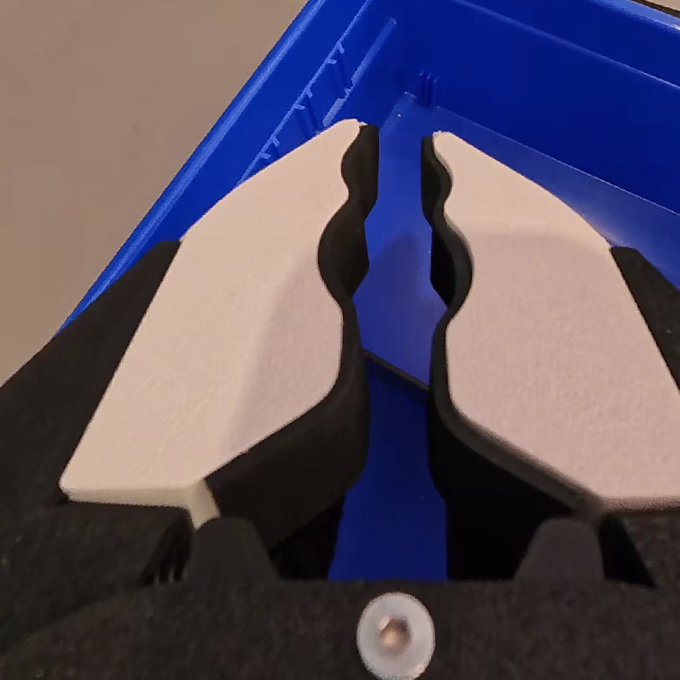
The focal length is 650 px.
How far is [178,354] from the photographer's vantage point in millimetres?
81

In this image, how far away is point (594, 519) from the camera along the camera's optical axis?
0.213 ft

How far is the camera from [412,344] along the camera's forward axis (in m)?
0.285

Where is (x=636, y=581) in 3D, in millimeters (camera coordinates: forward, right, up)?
(62, 27, -20)

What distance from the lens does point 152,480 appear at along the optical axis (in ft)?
0.229

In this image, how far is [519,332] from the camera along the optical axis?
8.0cm

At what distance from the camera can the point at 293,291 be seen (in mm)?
87

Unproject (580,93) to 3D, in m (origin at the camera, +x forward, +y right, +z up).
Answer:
(0.240, 0.099, 0.101)

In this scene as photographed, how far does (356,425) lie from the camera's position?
8.1 centimetres

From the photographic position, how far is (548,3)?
0.685ft

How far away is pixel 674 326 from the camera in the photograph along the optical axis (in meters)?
0.079

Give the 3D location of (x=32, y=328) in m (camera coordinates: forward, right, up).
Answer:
(0.312, -0.136, 0.011)
